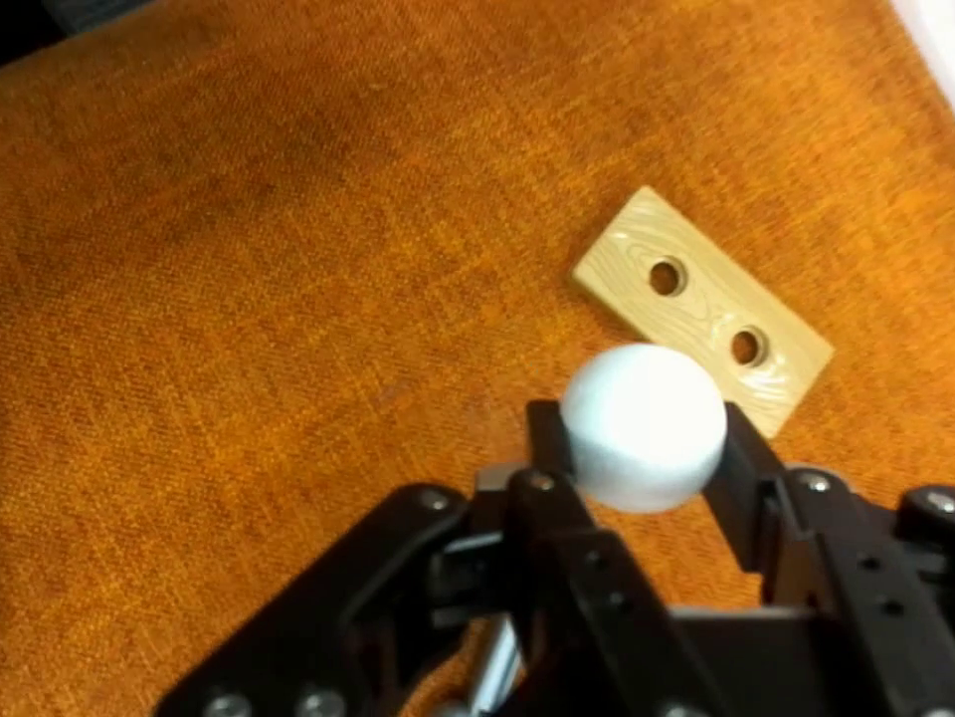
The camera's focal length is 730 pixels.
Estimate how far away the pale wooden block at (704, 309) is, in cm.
24.7
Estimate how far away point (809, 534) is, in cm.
11.1
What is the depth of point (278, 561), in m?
0.230
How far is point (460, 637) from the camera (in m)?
0.122
